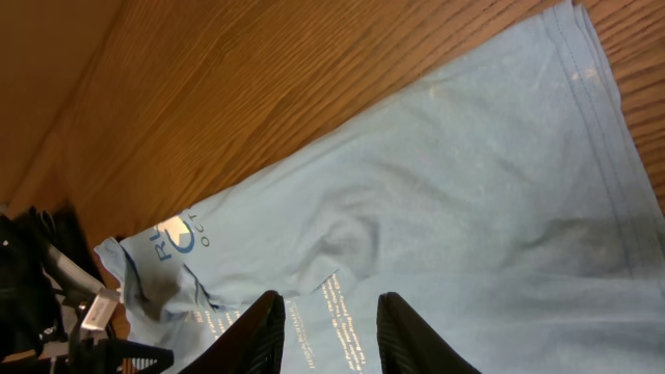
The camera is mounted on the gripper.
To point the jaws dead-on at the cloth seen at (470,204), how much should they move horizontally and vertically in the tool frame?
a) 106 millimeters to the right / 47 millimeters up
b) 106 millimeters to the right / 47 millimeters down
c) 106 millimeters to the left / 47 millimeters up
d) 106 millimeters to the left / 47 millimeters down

b

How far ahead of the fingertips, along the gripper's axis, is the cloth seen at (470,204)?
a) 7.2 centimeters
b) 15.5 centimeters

b

